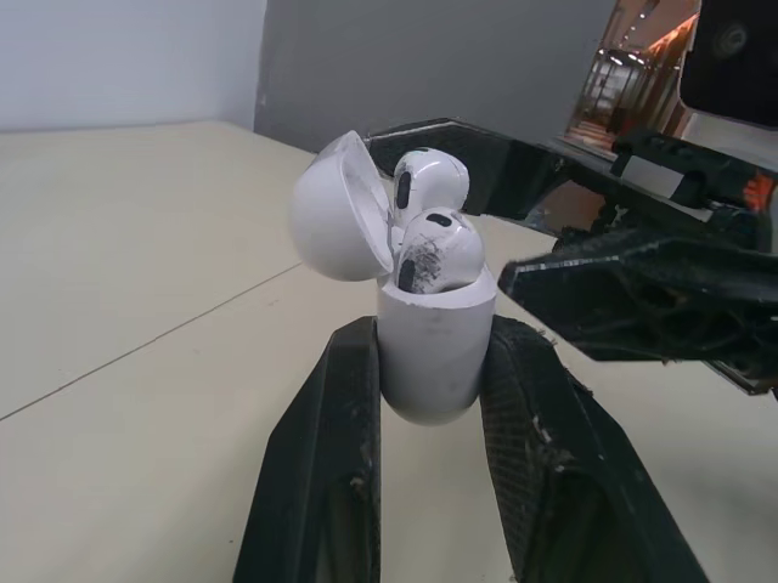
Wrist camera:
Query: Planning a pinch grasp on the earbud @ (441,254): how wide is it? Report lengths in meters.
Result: Close to 0.013 m.
